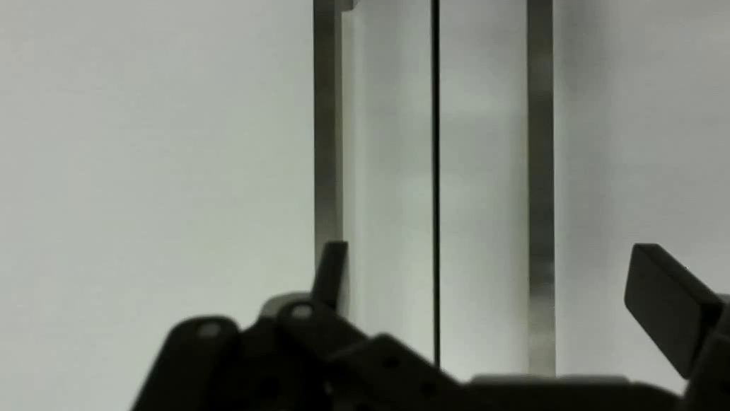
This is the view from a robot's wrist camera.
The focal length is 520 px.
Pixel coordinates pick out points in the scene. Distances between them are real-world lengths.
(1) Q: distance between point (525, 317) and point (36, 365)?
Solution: about 32.0 cm
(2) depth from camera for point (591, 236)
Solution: about 27.3 cm
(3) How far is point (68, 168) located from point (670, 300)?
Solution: about 35.5 cm
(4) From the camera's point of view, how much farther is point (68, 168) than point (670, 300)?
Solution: about 22.0 cm
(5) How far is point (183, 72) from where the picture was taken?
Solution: about 33.1 cm
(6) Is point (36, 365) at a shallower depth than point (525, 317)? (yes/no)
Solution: no
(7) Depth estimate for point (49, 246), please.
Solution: about 35.5 cm
